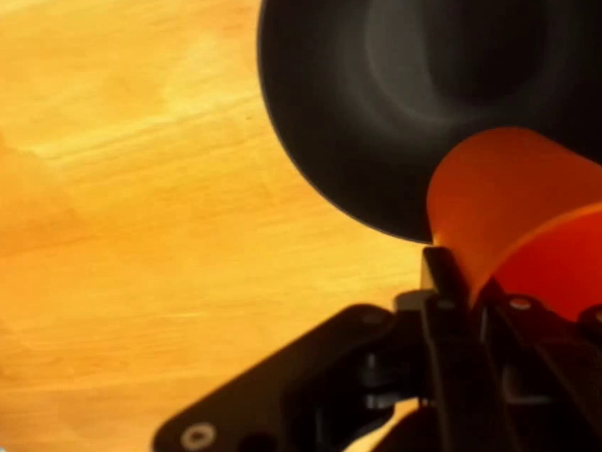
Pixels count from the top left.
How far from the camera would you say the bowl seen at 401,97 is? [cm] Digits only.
29.2
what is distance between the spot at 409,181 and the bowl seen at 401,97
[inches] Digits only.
1.9
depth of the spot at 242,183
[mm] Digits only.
359
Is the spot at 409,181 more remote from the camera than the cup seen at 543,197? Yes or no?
Yes.
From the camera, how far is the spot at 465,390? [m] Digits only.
0.087
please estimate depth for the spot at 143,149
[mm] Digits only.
362
